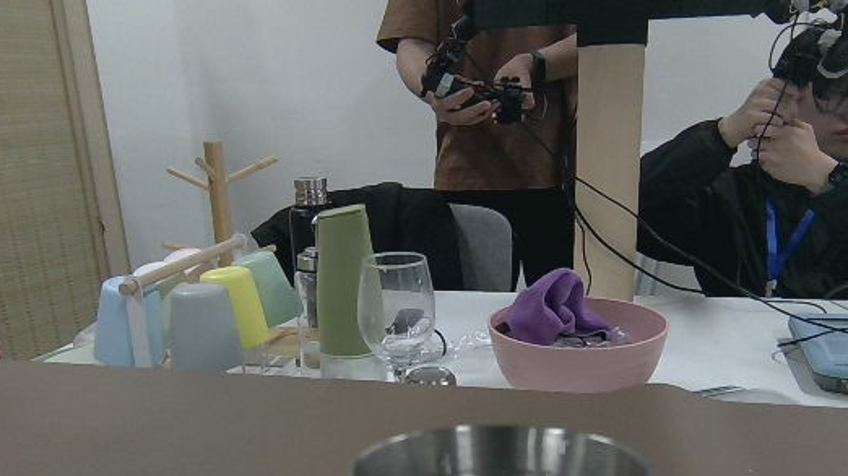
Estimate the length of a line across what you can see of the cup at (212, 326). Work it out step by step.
Physical span ≈ 6.3 cm
Edge pixels: (172, 328), (237, 326)
Span in pixels = √((237 − 172)² + (328 − 326)²) = 65 px
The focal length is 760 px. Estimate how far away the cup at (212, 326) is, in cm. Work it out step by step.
Depth = focal length × physical span ÷ span in pixels = 760 × 6.3 ÷ 65 = 73.7 cm
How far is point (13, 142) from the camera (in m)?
1.696
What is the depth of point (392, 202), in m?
1.433
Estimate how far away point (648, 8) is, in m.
1.062
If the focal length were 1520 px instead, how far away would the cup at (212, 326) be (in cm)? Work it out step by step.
Depth = focal length × physical span ÷ span in pixels = 1520 × 6.3 ÷ 65 = 147.3 cm
